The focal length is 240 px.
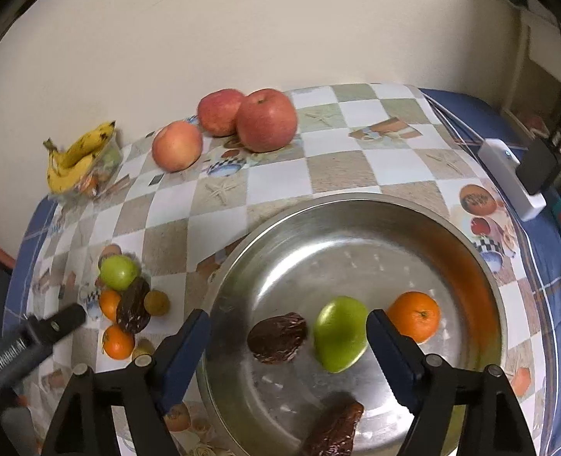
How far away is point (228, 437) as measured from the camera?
0.106m

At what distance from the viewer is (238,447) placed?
100 millimetres

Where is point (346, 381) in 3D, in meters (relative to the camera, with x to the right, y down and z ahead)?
(0.047, 0.109, 0.140)

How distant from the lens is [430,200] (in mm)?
193

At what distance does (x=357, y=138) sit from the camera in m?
0.268

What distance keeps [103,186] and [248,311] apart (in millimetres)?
373

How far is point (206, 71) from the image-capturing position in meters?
0.318

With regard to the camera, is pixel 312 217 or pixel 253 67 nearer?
pixel 312 217

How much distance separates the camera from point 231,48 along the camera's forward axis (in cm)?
29.1

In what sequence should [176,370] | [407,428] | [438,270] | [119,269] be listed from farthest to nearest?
[119,269]
[438,270]
[407,428]
[176,370]

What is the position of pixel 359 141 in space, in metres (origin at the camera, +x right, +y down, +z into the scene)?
(0.093, -0.106, 0.262)

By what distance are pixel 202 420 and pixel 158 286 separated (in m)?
0.134

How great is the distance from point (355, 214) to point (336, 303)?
0.075 meters

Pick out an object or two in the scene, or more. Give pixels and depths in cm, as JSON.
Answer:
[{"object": "steel bowl", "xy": [456, 267], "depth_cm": 14.8}, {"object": "green fruit", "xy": [339, 333], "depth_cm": 13.2}]

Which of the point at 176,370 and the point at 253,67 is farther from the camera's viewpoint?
the point at 253,67

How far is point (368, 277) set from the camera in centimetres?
17.7

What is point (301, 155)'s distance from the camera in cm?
26.1

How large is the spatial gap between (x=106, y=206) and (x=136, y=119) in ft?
0.616
